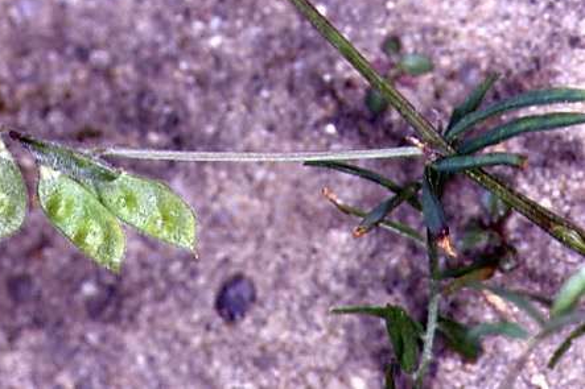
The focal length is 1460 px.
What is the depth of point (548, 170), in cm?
14.8
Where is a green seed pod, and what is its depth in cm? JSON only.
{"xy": [1, 193], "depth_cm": 11.8}
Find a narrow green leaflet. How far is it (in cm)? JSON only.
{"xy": [365, 176], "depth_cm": 13.1}
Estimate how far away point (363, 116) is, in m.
0.156
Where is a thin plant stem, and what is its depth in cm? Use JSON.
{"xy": [255, 157], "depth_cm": 11.7}
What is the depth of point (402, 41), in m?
0.154
